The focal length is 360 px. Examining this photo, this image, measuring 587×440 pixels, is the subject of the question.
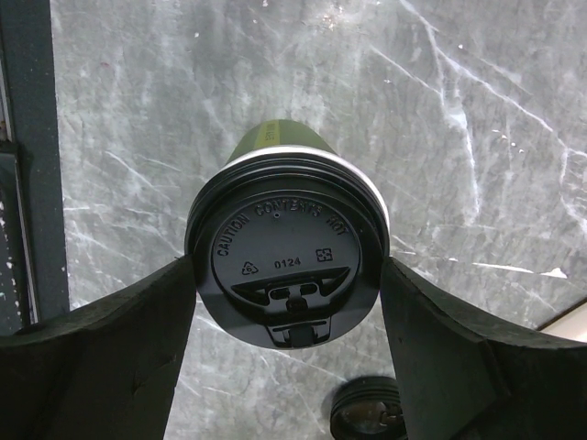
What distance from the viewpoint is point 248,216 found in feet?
0.437

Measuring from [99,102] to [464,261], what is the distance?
1.000ft

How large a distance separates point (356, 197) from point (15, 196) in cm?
25.0

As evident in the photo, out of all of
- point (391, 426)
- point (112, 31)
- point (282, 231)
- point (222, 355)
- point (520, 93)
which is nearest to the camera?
point (282, 231)

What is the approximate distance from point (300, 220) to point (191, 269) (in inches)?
1.77

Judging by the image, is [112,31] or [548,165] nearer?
[112,31]

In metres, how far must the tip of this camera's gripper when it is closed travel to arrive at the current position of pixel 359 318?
0.041

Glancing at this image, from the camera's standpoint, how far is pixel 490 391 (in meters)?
0.061

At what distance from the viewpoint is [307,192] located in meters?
0.129

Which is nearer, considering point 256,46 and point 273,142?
point 273,142

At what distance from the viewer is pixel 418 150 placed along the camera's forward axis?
0.261 m

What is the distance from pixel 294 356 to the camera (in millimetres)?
350

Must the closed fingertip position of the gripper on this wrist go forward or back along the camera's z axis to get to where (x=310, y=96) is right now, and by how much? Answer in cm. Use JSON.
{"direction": "forward", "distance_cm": 8.8}

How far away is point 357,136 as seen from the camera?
25.2 centimetres

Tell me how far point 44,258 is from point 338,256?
0.832 feet

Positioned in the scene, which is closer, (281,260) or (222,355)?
(281,260)

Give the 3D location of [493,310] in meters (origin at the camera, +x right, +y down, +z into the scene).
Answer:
(0.186, 0.089, 0.344)

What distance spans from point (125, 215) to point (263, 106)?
0.428 ft

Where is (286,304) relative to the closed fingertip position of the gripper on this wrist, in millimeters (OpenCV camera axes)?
(0, 18, 1)

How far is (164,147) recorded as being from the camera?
24.4 cm

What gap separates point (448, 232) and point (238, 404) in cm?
27.5

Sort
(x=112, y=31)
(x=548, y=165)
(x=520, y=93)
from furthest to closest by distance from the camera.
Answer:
(x=548, y=165)
(x=520, y=93)
(x=112, y=31)

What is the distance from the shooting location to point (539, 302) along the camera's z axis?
345 millimetres

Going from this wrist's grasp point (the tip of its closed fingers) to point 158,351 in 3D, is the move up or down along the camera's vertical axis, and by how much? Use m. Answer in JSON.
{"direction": "down", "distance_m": 0.021}

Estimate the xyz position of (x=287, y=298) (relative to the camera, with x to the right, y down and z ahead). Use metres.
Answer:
(-0.005, 0.033, 0.149)

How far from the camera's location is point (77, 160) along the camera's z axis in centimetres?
24.3

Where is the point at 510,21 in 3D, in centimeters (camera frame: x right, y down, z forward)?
(13.3, -12.4, 22.5)
